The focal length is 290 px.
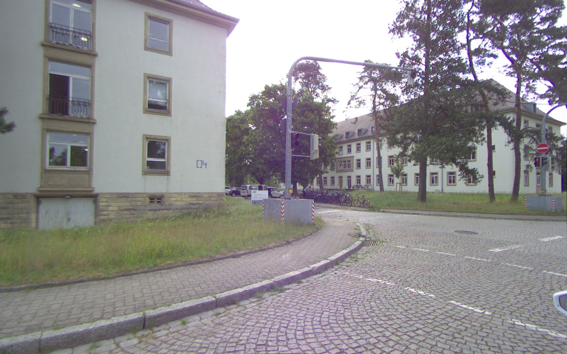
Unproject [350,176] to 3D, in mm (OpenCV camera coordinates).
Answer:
(14643, -501, 66073)

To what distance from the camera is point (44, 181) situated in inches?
570

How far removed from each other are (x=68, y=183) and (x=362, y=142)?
55977 millimetres

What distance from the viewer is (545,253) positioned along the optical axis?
664 centimetres

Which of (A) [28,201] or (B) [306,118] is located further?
(B) [306,118]

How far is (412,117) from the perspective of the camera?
20.9 metres

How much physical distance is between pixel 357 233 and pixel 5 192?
16.2 m

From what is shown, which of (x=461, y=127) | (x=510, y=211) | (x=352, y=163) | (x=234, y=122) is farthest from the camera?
(x=352, y=163)

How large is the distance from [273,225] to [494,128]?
147ft

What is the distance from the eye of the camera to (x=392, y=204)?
2128 cm

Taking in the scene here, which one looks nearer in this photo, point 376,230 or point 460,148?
point 376,230

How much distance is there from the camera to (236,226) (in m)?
8.68

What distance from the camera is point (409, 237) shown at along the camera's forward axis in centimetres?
907

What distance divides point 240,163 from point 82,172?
38566 mm

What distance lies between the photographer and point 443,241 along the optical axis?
8.34 metres

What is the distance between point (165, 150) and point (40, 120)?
592 cm

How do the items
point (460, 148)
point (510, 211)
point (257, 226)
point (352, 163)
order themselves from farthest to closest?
1. point (352, 163)
2. point (460, 148)
3. point (510, 211)
4. point (257, 226)

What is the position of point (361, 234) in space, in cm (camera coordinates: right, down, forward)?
(257, 179, 983)

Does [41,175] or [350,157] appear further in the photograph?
[350,157]

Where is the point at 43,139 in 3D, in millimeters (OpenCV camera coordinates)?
(-12086, -1872, 14497)

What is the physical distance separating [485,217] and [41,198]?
22174 mm

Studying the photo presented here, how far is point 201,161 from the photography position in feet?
60.6

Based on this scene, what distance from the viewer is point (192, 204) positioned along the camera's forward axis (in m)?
18.1
